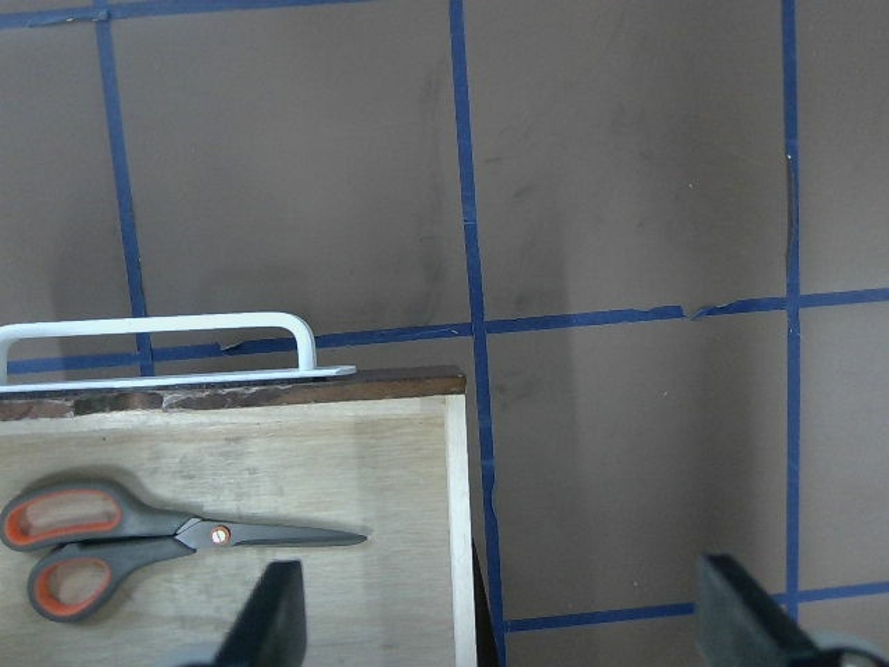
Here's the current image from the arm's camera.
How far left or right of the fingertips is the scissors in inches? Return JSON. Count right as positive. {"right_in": -7.9}
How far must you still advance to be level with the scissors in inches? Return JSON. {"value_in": 7.4}
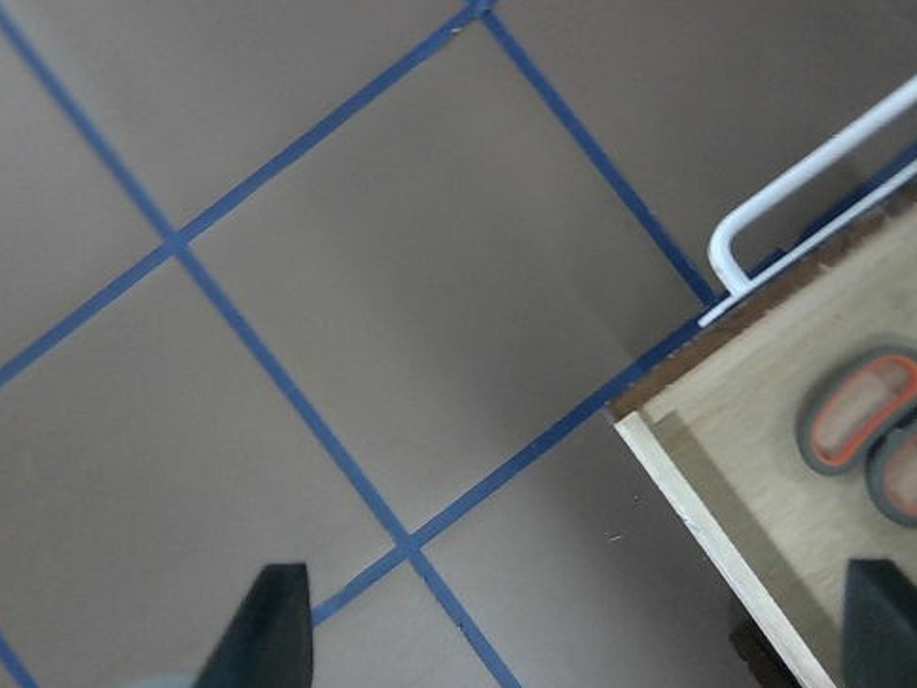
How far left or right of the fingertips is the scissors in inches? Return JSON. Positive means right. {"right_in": 6.7}
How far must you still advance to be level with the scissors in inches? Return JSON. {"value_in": 9.8}
